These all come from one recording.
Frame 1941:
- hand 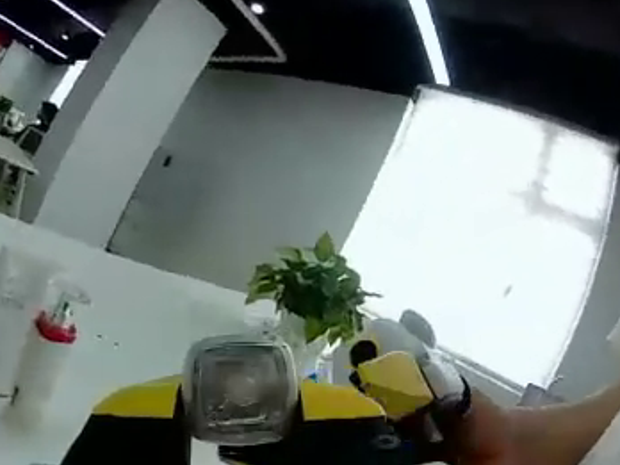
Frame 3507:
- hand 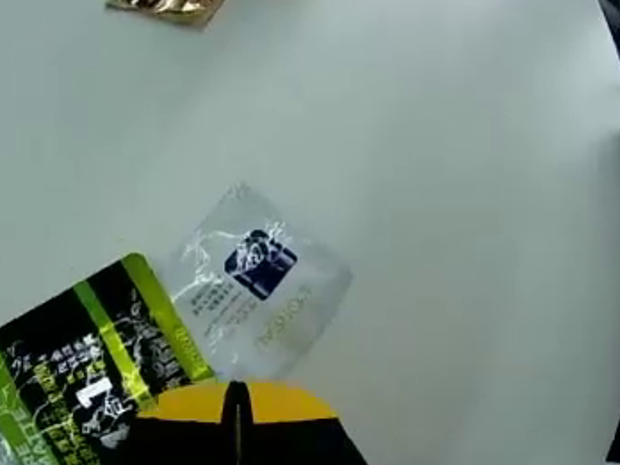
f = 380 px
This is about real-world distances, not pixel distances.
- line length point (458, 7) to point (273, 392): 28 centimetres
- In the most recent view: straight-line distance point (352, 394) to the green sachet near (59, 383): 12 centimetres
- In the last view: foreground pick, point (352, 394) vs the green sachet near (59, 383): The green sachet near (59, 383)
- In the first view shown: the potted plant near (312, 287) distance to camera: 107 centimetres
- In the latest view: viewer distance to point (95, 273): 13 centimetres
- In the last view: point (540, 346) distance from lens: 18 centimetres
